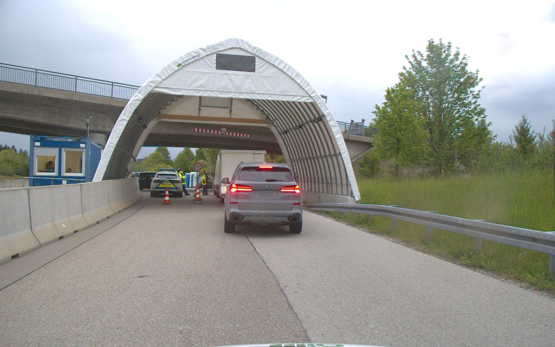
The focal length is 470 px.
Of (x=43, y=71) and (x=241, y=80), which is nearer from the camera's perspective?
(x=241, y=80)

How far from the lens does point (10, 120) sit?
36006mm

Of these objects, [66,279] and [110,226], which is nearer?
[66,279]

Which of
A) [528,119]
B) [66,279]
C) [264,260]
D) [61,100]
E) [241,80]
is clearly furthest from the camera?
[528,119]

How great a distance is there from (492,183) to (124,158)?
58.9 feet

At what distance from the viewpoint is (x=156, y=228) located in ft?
40.9

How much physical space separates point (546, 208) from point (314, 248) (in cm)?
529

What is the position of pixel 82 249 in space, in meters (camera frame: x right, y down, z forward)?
(-3.85, 1.46, 9.00)

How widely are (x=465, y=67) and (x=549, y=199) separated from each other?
26.9m

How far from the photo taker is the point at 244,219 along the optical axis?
1103 cm

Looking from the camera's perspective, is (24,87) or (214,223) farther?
(24,87)

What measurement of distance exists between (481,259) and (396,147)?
22009mm

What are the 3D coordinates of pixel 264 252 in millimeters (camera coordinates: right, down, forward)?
(-344, 1512, 9121)

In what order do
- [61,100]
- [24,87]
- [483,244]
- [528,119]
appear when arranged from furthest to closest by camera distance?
[528,119], [61,100], [24,87], [483,244]

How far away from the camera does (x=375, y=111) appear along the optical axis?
30942 mm

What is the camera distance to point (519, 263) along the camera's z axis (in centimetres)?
809

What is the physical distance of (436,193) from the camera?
16.3 m

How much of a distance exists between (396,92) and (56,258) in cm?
2605

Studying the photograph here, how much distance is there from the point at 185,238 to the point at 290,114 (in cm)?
1549

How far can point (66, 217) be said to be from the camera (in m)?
11.4

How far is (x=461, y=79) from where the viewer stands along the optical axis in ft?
116

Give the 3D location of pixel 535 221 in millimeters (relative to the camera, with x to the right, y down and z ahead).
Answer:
(5591, 1060, 10304)

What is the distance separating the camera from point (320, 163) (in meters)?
24.2
